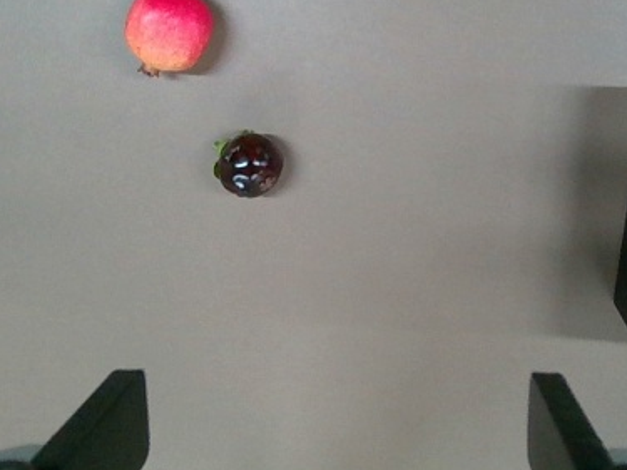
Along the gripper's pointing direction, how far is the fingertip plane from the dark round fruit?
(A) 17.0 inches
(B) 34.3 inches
A

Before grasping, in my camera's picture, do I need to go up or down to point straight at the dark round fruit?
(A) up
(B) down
A

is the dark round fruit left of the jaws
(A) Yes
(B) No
A

